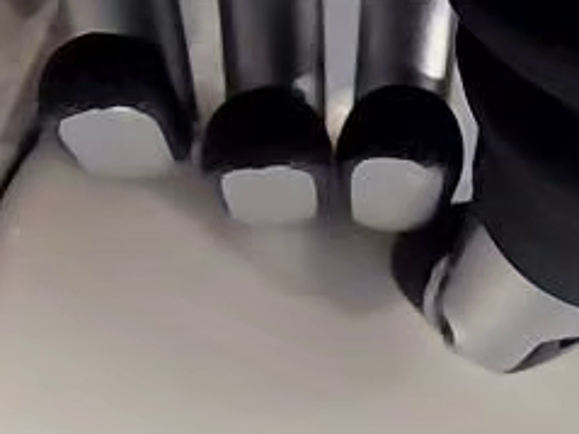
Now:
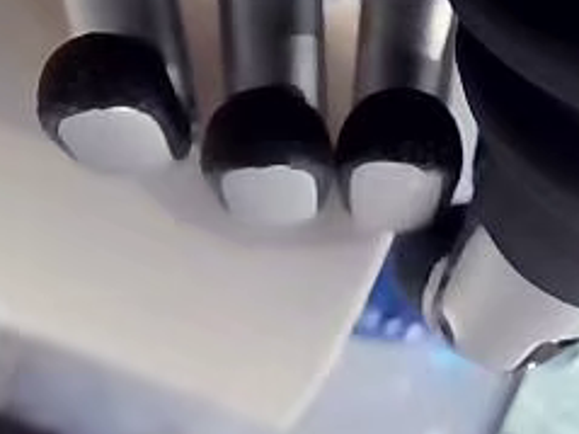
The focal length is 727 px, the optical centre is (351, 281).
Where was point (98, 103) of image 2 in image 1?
on the gripper
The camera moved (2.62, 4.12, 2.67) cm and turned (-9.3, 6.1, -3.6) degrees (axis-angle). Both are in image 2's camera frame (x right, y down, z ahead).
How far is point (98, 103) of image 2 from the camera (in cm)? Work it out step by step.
Match in image 1: it moves with the camera, so can't triangulate
Depth ≈ 10.2 cm
